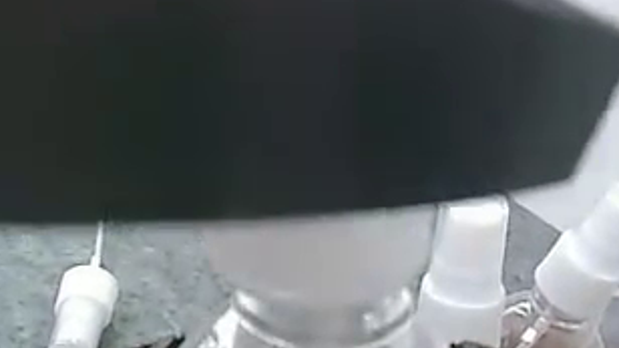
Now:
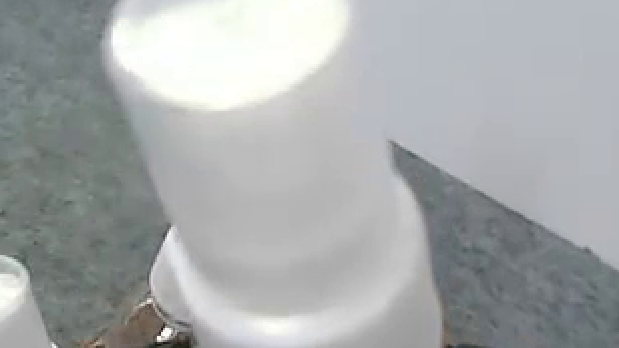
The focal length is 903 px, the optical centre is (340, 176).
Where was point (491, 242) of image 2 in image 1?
out of view
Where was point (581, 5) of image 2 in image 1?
out of view
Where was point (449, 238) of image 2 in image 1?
out of view
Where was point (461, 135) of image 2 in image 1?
out of view
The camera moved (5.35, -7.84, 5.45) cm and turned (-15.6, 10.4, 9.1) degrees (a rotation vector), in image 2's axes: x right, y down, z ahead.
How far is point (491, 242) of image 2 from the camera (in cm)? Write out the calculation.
Same point in image 1: out of view, so can't triangulate
Estimated depth ≈ 44.1 cm
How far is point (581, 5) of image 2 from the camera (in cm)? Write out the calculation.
Same point in image 1: out of view, so can't triangulate
Estimated depth ≈ 39.2 cm
